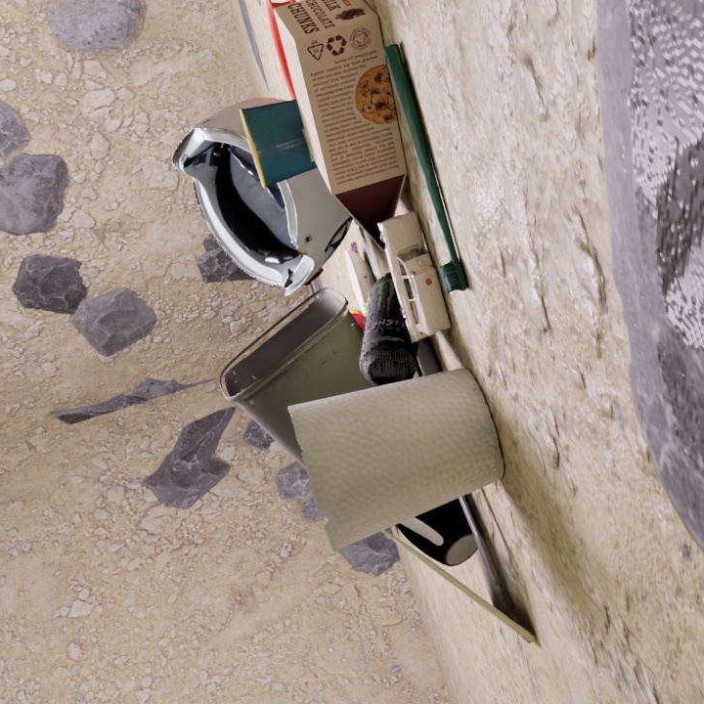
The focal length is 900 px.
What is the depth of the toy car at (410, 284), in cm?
80.0
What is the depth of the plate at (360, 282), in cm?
130.7
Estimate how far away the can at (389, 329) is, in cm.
86.4
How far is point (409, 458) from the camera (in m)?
0.73
